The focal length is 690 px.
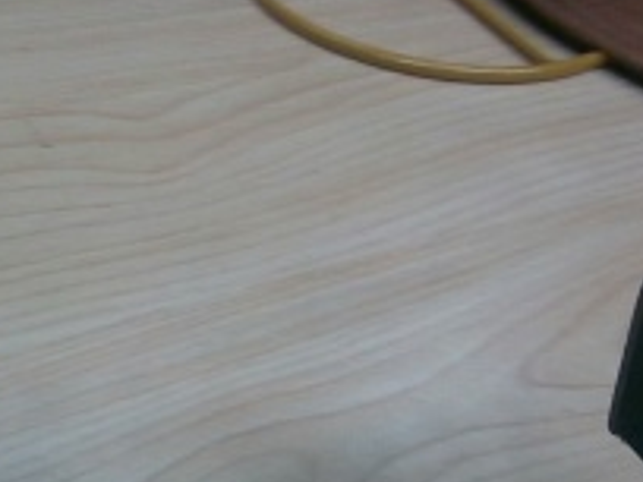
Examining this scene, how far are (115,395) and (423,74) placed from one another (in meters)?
0.16

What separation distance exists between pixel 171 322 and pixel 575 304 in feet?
0.33

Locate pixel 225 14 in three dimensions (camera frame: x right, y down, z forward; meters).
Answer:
(-0.038, -0.087, 0.265)

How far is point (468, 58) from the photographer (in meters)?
0.26

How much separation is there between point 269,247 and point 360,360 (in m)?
0.04

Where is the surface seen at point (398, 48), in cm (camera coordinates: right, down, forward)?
(2.7, -7.0, 26.0)

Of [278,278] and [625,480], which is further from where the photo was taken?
[278,278]

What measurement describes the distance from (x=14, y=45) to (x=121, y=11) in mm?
45

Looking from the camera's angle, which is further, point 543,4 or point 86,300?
point 543,4

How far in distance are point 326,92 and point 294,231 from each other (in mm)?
70

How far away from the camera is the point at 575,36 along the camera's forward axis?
0.920 ft

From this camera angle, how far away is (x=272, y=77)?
9.31 inches

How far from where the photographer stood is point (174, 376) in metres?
0.14

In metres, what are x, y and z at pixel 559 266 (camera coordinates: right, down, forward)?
(0.061, 0.007, 0.189)

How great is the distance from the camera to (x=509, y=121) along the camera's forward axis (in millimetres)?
236

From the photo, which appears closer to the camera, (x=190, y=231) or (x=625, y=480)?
(x=625, y=480)

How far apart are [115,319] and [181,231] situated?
0.110 ft

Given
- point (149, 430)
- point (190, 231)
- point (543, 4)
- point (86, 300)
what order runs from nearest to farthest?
1. point (149, 430)
2. point (86, 300)
3. point (190, 231)
4. point (543, 4)

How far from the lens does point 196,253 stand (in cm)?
17.3

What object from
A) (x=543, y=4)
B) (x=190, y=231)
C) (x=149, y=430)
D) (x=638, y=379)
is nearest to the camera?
(x=638, y=379)

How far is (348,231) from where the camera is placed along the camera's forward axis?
0.19 m

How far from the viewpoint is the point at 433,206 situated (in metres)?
0.20

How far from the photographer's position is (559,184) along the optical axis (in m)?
0.21
